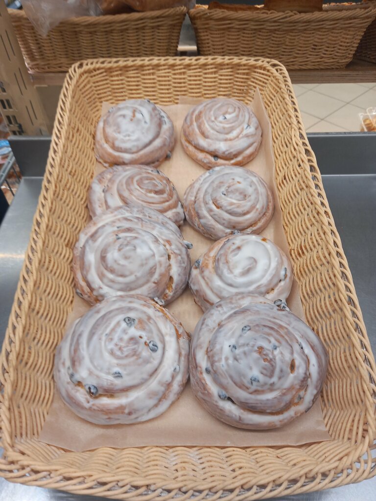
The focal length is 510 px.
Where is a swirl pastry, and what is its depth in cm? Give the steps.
Pixel: (255, 363)
Edges: (196, 326), (315, 400)
Size in pixels = √((315 − 196)² + (400 − 326)²) = 140 px
Physical size ≈ 14.4 cm
Distance from the camera = focal length × physical size / size in pixels = 510 × 14.4 / 140 = 52.5 cm
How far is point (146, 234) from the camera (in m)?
0.611
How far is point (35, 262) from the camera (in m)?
0.581
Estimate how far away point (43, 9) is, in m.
0.742
